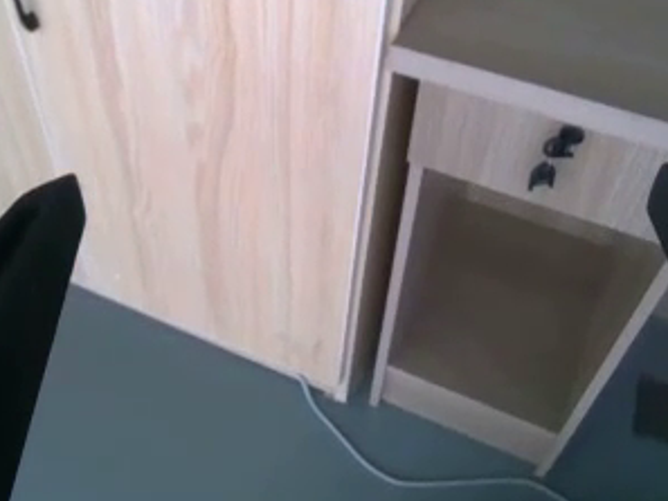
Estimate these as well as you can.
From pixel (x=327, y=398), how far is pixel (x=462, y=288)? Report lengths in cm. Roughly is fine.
25 cm
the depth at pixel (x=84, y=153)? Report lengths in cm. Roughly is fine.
86 cm
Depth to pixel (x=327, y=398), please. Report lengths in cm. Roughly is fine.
108 cm
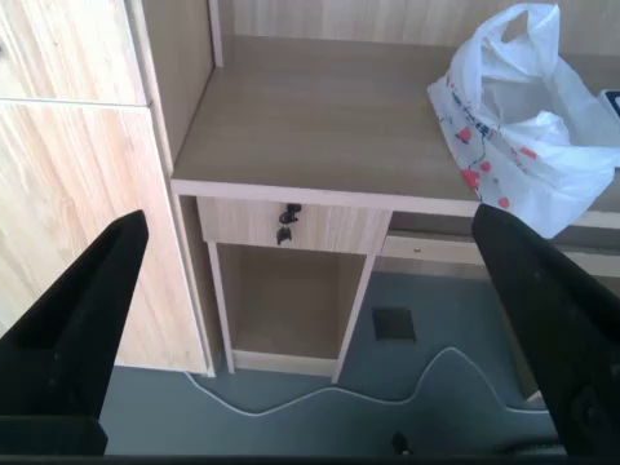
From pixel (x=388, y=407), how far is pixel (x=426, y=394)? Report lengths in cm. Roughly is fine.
10 cm
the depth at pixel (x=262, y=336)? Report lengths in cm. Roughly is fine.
95 cm
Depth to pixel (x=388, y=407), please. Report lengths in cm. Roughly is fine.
98 cm
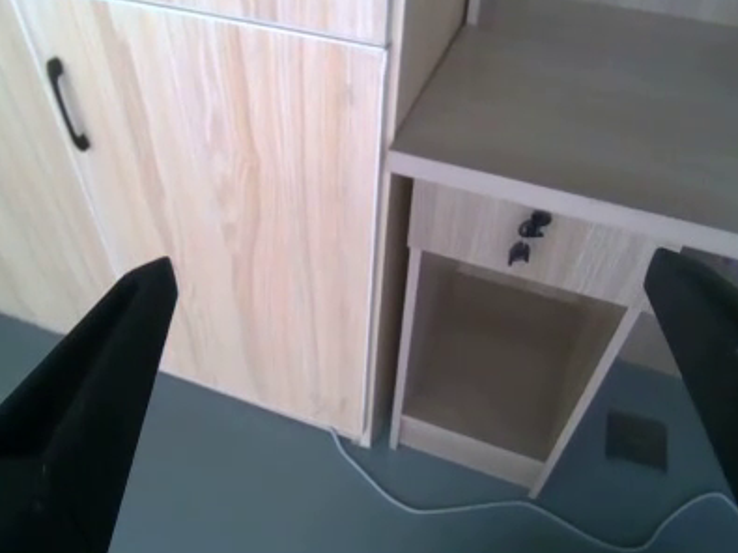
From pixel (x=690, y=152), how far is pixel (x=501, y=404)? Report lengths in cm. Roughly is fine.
52 cm
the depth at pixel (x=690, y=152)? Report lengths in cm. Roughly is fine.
63 cm
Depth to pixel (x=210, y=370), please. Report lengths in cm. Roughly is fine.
101 cm
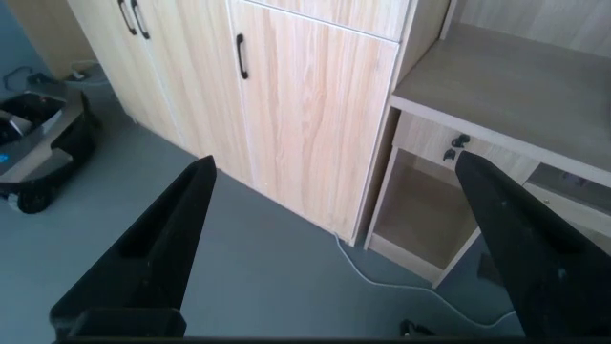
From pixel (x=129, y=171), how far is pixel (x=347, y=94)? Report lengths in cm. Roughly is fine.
101 cm
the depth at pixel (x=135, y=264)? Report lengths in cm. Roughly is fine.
8 cm
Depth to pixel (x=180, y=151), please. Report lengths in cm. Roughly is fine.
133 cm
